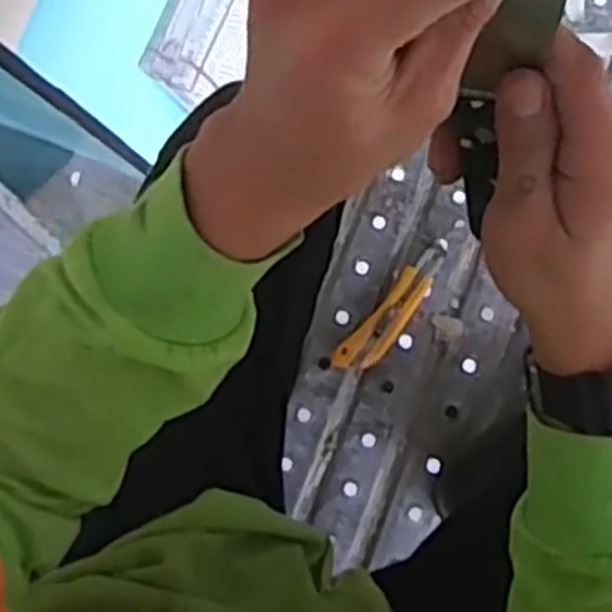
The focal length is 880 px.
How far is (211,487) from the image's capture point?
0.547 meters

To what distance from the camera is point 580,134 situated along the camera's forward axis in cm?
29.8

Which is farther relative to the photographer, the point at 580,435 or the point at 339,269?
the point at 339,269

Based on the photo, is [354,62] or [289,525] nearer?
[354,62]

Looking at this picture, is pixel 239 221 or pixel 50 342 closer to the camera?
pixel 239 221

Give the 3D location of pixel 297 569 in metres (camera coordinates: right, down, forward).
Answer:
(-0.004, 0.152, 0.538)

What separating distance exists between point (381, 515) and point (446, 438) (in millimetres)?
96

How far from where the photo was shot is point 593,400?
354 millimetres

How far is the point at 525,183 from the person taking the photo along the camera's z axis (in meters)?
0.310

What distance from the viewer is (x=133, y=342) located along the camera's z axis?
1.120 ft

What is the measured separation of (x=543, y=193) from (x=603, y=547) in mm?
156

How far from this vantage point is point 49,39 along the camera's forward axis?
62.13 inches

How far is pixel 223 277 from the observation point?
34.3 cm

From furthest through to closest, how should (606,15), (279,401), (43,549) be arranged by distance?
(606,15)
(279,401)
(43,549)

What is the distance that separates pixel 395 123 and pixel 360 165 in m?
0.022

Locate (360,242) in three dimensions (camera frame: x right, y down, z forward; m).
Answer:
(0.056, -0.065, 0.882)

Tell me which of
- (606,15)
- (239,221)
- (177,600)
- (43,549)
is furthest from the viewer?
(606,15)

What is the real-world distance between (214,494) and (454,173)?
26.8 cm

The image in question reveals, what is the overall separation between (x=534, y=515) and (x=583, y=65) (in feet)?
0.670

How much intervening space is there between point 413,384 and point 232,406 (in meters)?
0.358

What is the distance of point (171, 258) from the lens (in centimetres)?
33.0

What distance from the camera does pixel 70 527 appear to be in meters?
0.432

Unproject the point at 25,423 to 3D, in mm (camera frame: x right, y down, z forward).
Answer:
(-112, 46, 373)
